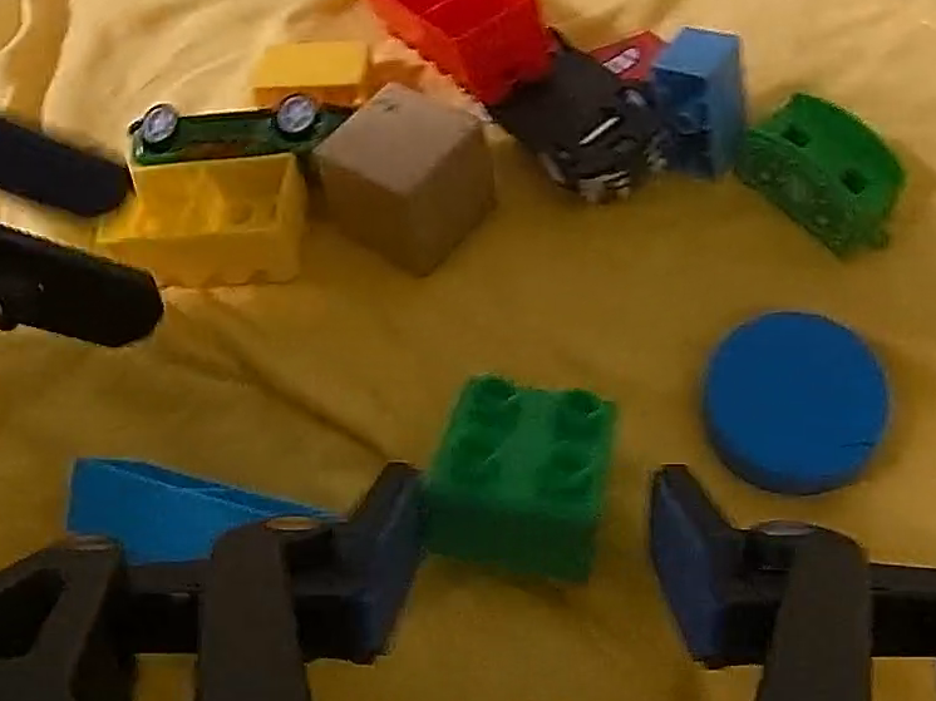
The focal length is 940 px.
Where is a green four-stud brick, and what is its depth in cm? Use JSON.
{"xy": [525, 473], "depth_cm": 16.4}
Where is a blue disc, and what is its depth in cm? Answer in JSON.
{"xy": [794, 404], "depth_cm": 18.5}
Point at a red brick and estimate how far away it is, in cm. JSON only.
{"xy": [462, 15], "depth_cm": 23.5}
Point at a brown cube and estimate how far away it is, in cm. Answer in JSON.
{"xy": [405, 178], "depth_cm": 20.6}
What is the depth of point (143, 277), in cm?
17.4
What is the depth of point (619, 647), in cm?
16.4
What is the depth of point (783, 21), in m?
0.259
